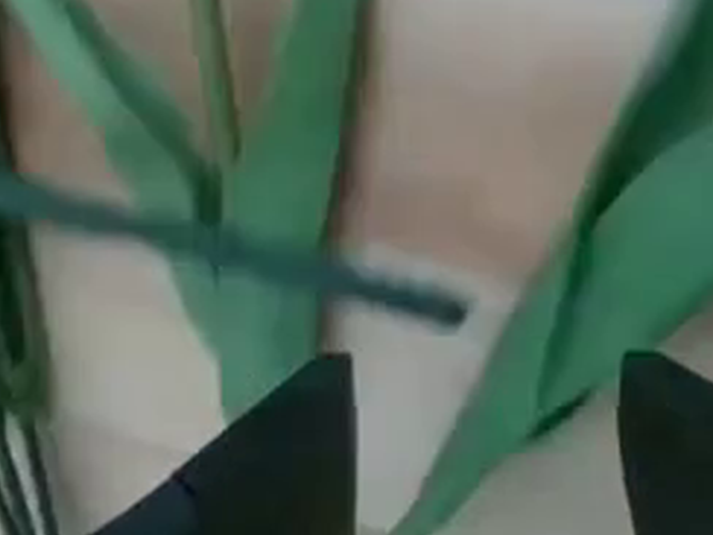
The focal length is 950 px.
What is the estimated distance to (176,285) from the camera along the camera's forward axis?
6.16 inches

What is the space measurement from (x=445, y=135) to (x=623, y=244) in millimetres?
33

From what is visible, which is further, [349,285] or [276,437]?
[349,285]

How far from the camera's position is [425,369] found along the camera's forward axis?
14.2 centimetres

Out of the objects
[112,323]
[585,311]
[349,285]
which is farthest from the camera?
[112,323]

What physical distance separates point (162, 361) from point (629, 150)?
0.092m

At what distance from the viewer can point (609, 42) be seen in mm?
123

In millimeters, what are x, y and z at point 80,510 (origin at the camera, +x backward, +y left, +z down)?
(-186, 53, 47)

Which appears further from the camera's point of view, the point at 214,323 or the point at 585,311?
the point at 214,323

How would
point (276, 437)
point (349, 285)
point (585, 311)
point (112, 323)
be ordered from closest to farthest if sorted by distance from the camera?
point (276, 437)
point (585, 311)
point (349, 285)
point (112, 323)

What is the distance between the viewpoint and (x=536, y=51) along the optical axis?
0.128 meters

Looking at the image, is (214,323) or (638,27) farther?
(214,323)

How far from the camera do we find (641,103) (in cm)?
11.8

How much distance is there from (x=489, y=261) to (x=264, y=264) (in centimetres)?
3.5

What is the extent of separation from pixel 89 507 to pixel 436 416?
8.0 centimetres

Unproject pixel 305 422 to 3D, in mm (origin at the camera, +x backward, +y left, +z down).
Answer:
(-84, 4, 14)

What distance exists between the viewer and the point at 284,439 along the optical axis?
8.1cm

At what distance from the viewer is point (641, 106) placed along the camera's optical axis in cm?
11.8

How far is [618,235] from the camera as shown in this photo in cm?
11.7

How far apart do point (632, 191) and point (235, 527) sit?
0.071m

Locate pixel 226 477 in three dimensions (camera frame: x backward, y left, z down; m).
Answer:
(-0.073, 0.010, 0.016)

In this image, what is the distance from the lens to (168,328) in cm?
16.8

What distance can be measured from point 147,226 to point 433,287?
0.049m
